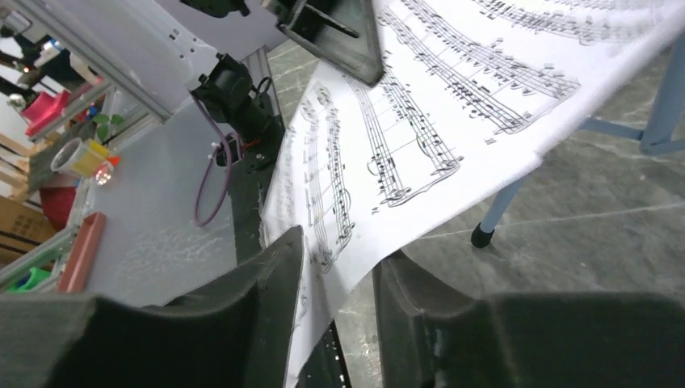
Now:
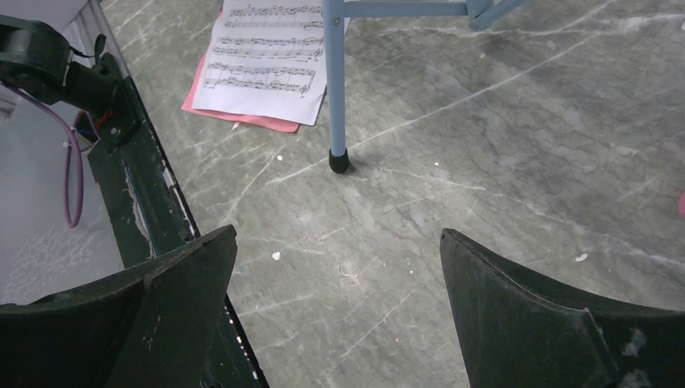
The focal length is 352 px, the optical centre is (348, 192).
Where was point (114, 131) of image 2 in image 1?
[259, 156]
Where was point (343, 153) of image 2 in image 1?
[491, 231]
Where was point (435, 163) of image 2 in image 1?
[581, 264]
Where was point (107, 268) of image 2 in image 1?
[221, 271]
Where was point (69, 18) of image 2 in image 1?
[238, 60]
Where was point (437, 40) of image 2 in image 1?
[594, 153]
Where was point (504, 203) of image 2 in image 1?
hidden
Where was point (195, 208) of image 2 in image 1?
hidden
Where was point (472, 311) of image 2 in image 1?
on the gripper
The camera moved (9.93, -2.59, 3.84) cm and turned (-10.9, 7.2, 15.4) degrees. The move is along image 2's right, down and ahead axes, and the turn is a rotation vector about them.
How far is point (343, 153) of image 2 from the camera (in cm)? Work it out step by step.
Same point in image 1: (491, 231)
Lens distortion: small
Corrected for the turn = (491, 231) rotated by (10.9, -7.2, -15.4) degrees = (439, 132)
Disparity in x = 439 − 343 = 96 px
Pixels from centre = 439 − 348 = 91 px
Depth = (focal length × move right − pixels from centre × move ahead) / disparity = (352 × 9.93 − 91 × 3.84) / 96 = (3495.36 − 349.44) / 96 = 3145.92 / 96 = 32.8 cm
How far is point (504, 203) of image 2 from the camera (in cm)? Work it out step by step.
Same point in image 1: hidden, so can't triangulate
Depth by eye ≈ 27.8 cm
